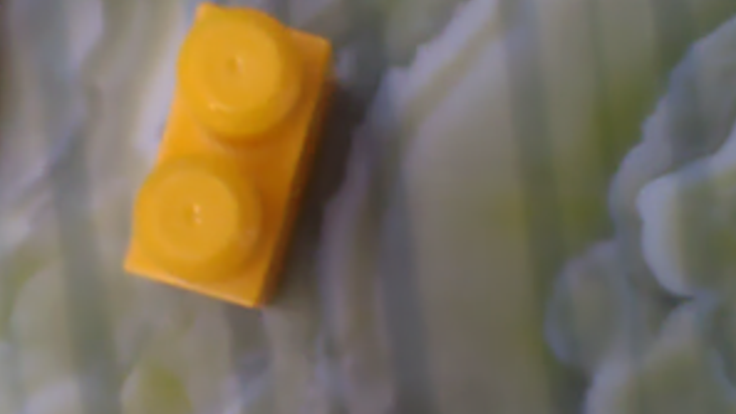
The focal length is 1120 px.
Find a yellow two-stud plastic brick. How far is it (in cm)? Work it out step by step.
Position in the image: (224, 189)
Edges: (193, 288), (272, 20)
Span in the image = √((272 - 193)² + (288 - 20)²) = 279 px
Real span ≈ 5.8 cm
Depth = focal length × real span / span in the image = 1120 × 5.8 / 279 = 23.3 cm
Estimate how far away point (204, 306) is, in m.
0.29
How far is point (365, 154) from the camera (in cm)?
28.9
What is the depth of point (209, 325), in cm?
28.7
